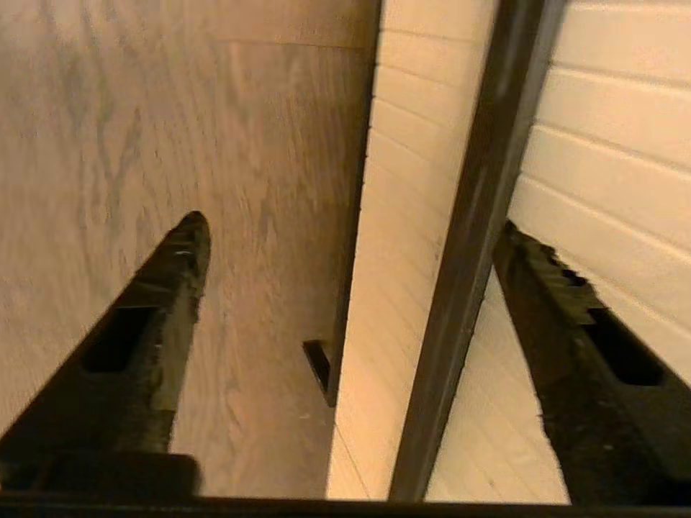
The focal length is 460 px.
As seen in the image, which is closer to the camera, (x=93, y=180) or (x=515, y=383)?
(x=515, y=383)

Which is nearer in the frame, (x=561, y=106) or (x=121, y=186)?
(x=561, y=106)

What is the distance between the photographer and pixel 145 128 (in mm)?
382

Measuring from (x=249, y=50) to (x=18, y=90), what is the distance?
0.18m

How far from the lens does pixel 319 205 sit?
483 mm

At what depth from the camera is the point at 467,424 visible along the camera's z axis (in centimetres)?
25.0

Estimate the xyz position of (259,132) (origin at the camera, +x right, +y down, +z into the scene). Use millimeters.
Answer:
(-80, -117, 423)

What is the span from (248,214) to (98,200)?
13.7 cm

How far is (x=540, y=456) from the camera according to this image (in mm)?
203

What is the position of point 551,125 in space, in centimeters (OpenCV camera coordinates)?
(7.6, -4.9, 17.6)

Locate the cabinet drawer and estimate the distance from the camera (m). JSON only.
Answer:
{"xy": [640, 144], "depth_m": 0.146}

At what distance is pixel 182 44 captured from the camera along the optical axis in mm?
364

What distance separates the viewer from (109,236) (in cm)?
41.4

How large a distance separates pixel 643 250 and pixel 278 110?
1.114 feet

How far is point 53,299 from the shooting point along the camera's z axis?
0.42m

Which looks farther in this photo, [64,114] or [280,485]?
[280,485]

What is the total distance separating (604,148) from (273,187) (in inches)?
13.25

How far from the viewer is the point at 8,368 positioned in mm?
435
